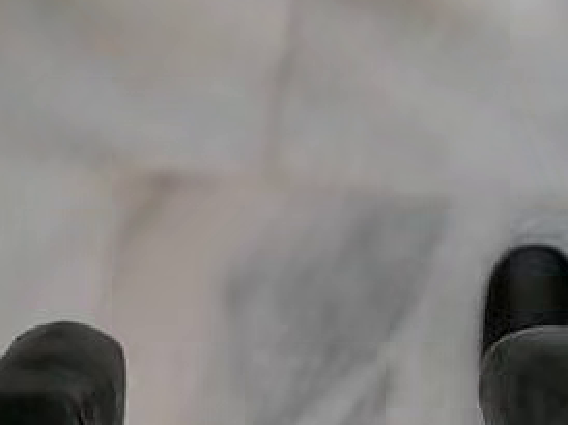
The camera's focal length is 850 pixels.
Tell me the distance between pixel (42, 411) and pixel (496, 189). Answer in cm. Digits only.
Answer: 58.3
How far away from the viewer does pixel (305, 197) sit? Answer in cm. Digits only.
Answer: 64.5
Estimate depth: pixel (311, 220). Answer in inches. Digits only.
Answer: 25.3
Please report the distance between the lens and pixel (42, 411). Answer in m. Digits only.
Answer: 0.071
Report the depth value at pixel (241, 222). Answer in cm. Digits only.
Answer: 65.0
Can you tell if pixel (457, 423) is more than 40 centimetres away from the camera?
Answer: Yes.
